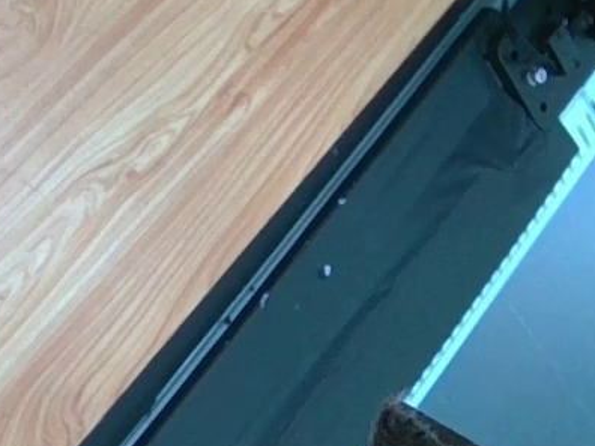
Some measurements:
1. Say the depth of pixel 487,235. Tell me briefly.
I'd say 24.3 in.
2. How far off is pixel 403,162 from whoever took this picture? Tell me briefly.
Looks like 22.6 in.
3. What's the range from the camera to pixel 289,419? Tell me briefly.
20.8 in or so.
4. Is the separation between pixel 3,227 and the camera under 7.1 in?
No
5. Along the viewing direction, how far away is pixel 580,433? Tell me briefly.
About 27.0 in from the camera.
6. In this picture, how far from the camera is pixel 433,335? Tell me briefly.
Around 23.3 in.
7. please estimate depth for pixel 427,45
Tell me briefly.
About 23.1 in from the camera.
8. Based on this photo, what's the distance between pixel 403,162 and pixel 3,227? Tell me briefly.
Somewhere around 9.6 in.
